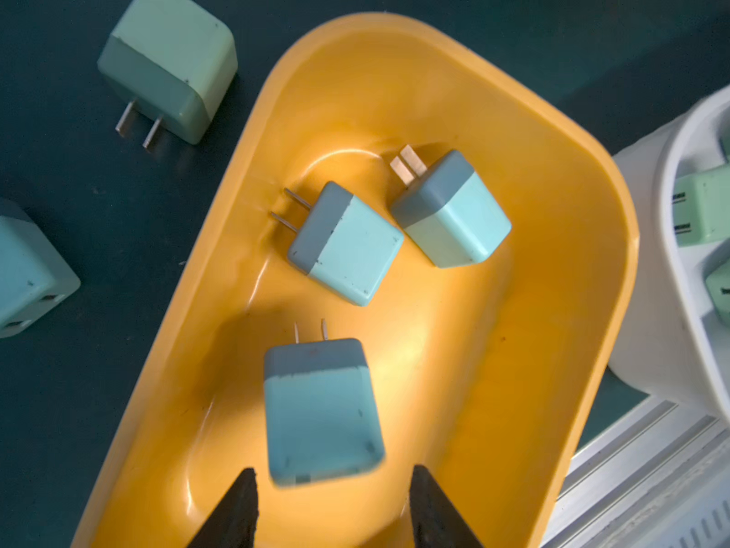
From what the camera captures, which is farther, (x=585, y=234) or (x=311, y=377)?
(x=585, y=234)

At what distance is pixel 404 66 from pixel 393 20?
1.5 cm

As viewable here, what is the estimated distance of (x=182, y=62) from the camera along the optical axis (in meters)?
0.126

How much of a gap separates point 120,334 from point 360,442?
12.9cm

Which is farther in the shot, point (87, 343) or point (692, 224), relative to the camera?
point (692, 224)

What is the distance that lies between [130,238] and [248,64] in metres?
0.101

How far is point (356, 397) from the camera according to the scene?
0.104 metres

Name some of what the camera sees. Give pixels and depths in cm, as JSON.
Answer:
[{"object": "yellow tray", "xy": [565, 238], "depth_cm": 15.7}, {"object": "light-blue plug", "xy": [319, 408], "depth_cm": 10.0}]

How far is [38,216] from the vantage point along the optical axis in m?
0.130

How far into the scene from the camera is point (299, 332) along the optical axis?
0.159 m

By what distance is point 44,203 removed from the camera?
5.17 inches

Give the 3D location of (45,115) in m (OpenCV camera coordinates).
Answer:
(-0.149, -0.069, 0.132)

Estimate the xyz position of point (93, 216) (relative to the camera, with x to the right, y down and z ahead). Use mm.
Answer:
(-132, -26, 137)

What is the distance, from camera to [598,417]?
0.211 metres

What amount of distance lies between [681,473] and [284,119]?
1.060 feet

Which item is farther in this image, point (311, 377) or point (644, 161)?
point (644, 161)

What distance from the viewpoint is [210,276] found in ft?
0.324

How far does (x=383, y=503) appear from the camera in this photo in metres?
0.173
